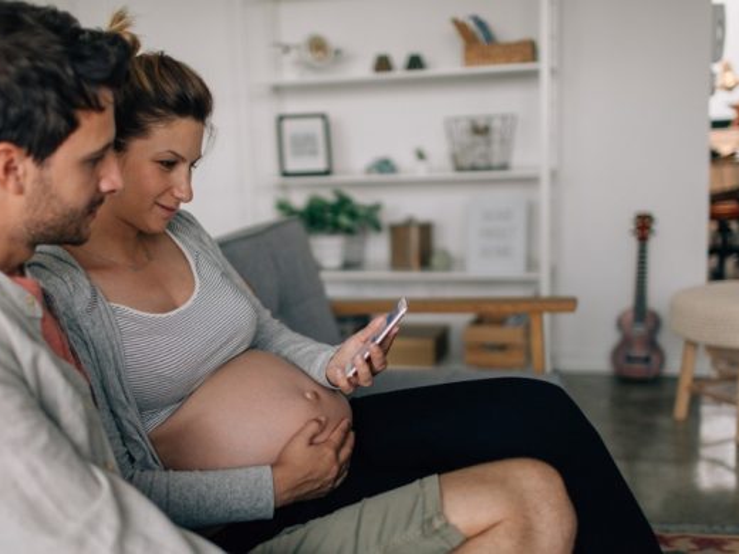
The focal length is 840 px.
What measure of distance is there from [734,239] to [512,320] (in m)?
2.84

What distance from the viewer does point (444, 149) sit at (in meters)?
3.60

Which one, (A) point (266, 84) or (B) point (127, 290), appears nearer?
(B) point (127, 290)

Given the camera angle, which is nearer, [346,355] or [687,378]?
[346,355]

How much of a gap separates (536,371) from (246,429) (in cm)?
102

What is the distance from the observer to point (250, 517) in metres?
1.16

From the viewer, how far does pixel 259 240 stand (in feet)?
6.61

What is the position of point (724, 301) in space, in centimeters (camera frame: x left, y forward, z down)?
(-114, 275, 8)

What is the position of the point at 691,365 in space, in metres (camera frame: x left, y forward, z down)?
(-1.13, 2.99, 0.31)

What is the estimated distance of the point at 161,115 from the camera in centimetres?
128

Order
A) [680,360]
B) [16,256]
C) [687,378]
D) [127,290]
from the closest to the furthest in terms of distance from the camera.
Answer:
[16,256], [127,290], [687,378], [680,360]

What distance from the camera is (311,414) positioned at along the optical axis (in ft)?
4.42

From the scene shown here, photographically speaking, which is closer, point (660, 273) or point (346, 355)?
point (346, 355)

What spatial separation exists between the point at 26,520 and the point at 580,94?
308 centimetres

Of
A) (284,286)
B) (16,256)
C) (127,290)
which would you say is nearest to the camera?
(16,256)

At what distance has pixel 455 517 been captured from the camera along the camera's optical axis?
1112mm

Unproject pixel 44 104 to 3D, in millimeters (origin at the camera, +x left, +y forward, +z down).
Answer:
(329, 836, -175)

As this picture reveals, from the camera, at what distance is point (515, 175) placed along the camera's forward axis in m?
3.34

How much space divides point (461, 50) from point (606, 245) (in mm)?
1014

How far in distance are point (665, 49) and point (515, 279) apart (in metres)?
1.08

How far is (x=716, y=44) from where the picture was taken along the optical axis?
3497mm

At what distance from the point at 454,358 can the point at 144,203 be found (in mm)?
2571

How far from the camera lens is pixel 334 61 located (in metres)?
3.59
